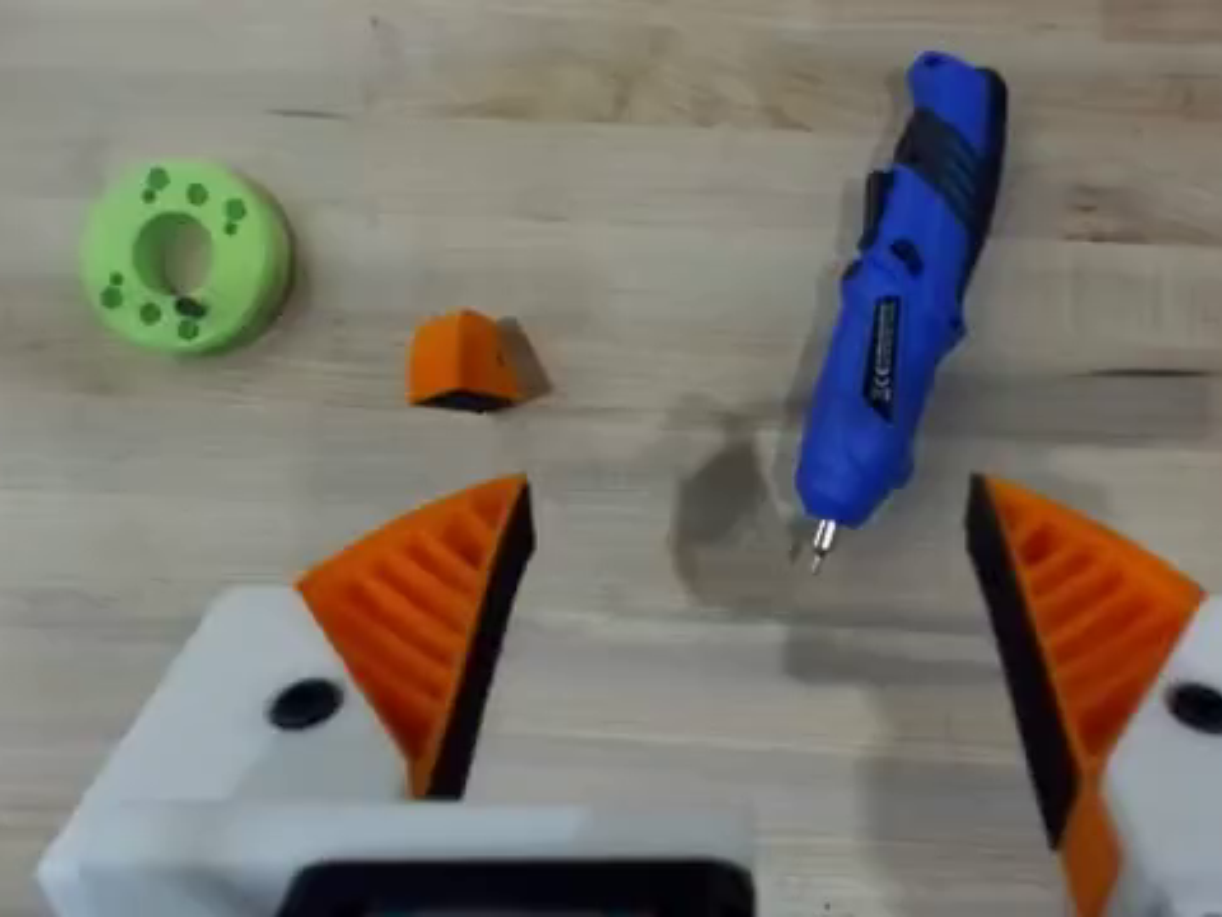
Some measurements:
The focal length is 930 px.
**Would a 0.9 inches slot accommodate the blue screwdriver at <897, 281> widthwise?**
no

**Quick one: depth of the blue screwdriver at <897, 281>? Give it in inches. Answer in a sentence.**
The blue screwdriver at <897, 281> lies at roughly 15.2 inches from the camera.

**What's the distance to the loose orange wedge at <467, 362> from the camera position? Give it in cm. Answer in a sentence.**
In this image, the depth of the loose orange wedge at <467, 362> is roughly 36.3 centimeters.

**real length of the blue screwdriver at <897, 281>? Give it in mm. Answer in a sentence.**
In real life, the blue screwdriver at <897, 281> is about 201 millimeters long.

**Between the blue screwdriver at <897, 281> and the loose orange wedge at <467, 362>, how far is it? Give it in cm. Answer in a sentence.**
The distance separating the loose orange wedge at <467, 362> and the blue screwdriver at <897, 281> is roughly 17.7 centimeters.

